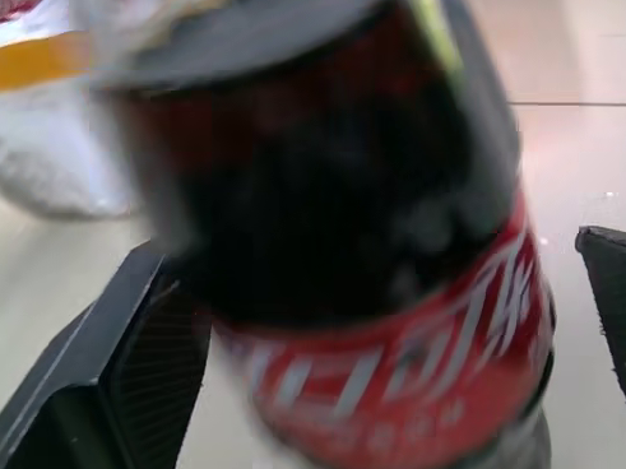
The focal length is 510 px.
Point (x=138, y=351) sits 6.5 cm from the camera.
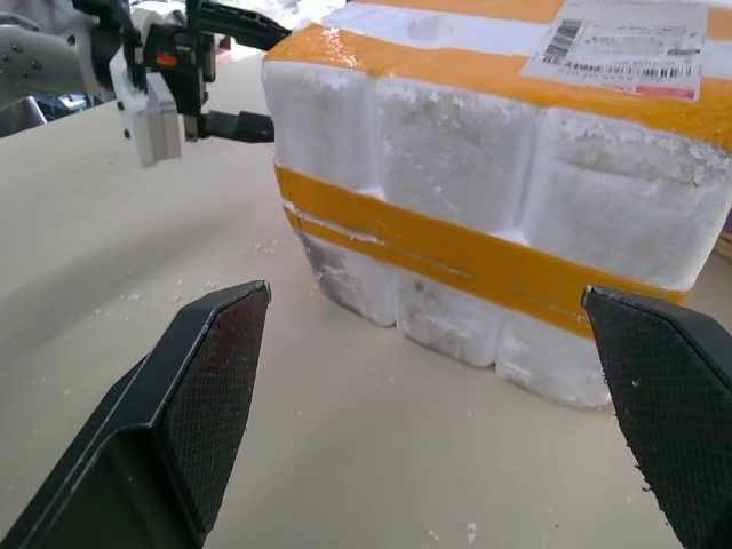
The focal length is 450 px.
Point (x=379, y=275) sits 31.0 cm from the camera.
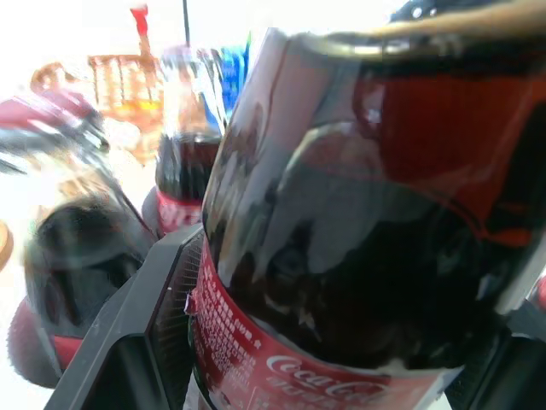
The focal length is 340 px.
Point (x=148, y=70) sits 44.6 cm from the camera.
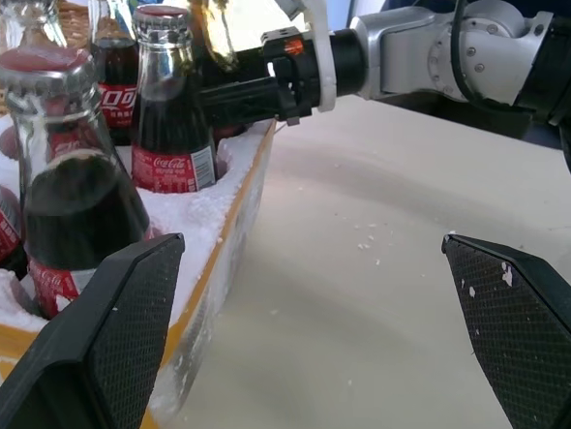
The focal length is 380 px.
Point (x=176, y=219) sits 19.7 cm from the camera.
